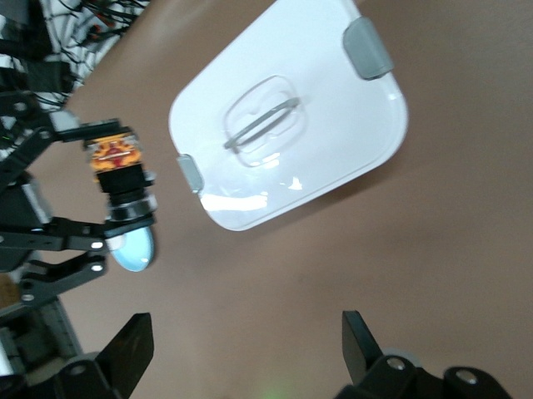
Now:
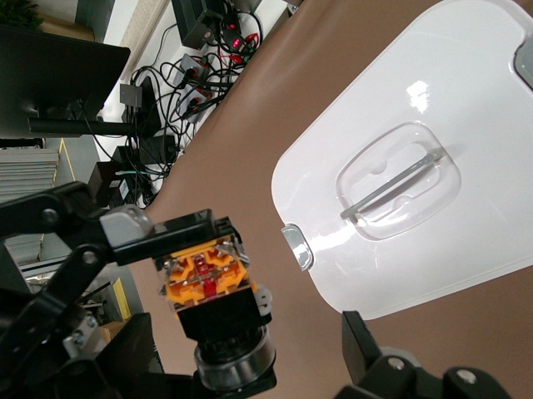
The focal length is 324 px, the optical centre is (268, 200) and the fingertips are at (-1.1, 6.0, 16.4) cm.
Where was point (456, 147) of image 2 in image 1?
[306, 98]
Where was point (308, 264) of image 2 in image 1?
[199, 188]
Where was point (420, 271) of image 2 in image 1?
[278, 191]
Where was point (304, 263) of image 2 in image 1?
[196, 188]
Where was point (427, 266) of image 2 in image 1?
[283, 187]
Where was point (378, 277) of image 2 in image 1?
[250, 196]
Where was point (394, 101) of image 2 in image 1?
[266, 58]
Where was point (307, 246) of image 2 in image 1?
[199, 173]
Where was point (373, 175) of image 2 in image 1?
[250, 116]
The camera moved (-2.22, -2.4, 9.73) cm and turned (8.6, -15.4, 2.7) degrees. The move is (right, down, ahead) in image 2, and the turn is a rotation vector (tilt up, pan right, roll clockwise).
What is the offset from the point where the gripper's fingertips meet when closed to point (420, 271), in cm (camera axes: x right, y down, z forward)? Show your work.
In image 1: (278, 191)
Lens distortion: small
Corrected for the turn = (278, 191) rotated by (-8.6, 15.4, -2.7) degrees = (369, 238)
Disparity in x = 369 - 420 = -51 px
Pixels from centre = 369 - 268 = 101 px
Depth = (focal length * move right - pixels from centre * move ahead) / disparity = (324 * (-2.22) - 101 * 9.73) / (-51) = (-719.28 - 982.73) / (-51) = -1702.01 / (-51) = 33.4 cm
Right of the camera ≈ 15.8 cm
Down from the camera ≈ 7.3 cm
Offset = (right, down, depth) - fingertips = (15.8, 7.3, 33.4) - (-1.1, 6.0, 16.4) = (16.9, 1.3, 17.0) cm
Is that point where the fingertips would close? no
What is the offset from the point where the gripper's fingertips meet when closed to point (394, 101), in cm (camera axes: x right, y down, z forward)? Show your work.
In image 1: (266, 58)
Lens distortion: small
Corrected for the turn = (266, 58) rotated by (-8.6, 15.4, -2.7) degrees = (347, 108)
Disparity in x = 347 - 394 = -47 px
Pixels from centre = 347 - 268 = 79 px
Depth = (focal length * move right - pixels from centre * move ahead) / disparity = (324 * (-2.22) - 79 * 9.73) / (-47) = (-719.28 - 768.67) / (-47) = -1487.95 / (-47) = 31.7 cm
Right of the camera = (x - centre x) * depth / focal length = (394 - 268) * 31.7 / 324 = 12.3 cm
Down from the camera = (y - centre y) * depth / focal length = (101 - 200) * 31.7 / 324 = -9.7 cm
Offset = (right, down, depth) - fingertips = (12.3, -9.7, 31.7) - (-1.1, 6.0, 16.4) = (13.4, -15.7, 15.3) cm
Is that point where the fingertips would close? no
